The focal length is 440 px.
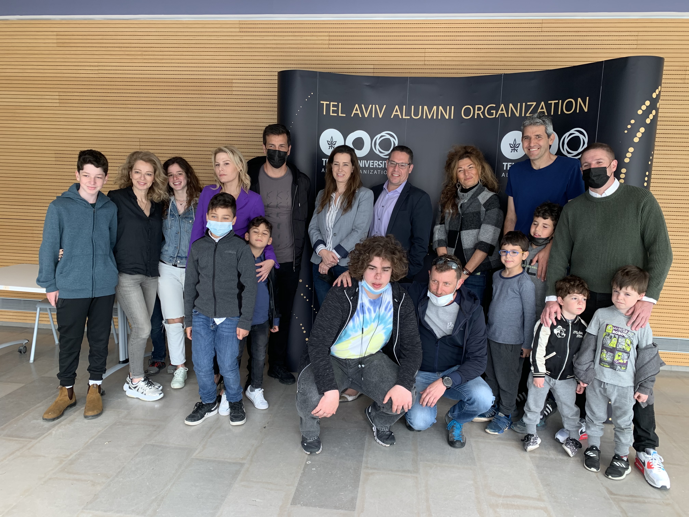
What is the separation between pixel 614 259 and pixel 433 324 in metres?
1.17

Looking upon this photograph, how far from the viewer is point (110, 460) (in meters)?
2.55

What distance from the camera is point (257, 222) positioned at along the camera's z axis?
10.3 feet

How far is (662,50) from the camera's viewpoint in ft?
13.1

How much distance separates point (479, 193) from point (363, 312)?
132 cm

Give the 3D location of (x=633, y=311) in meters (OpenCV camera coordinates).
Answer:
(1.69, 0.31, 2.56)

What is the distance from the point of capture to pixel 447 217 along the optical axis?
337 centimetres

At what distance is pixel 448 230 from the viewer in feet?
11.1

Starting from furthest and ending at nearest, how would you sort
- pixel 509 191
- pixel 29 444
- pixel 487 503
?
pixel 509 191 > pixel 29 444 > pixel 487 503

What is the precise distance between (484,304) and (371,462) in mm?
1515

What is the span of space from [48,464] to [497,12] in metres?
4.93

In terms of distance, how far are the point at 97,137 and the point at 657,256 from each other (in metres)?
5.13

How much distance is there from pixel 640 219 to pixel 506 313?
97 centimetres

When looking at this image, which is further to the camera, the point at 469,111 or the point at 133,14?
the point at 133,14

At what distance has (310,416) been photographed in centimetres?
265

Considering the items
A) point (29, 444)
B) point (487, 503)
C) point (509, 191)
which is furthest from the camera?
point (509, 191)

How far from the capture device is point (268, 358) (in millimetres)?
3789

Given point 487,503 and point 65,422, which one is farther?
point 65,422

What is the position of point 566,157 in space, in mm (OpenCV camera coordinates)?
(1556, -707, 3057)

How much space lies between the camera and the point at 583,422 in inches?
114

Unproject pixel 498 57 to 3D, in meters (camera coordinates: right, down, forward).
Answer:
(1.47, -1.91, 4.15)

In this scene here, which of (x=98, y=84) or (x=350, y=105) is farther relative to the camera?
(x=98, y=84)

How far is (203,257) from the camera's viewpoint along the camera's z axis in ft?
9.50
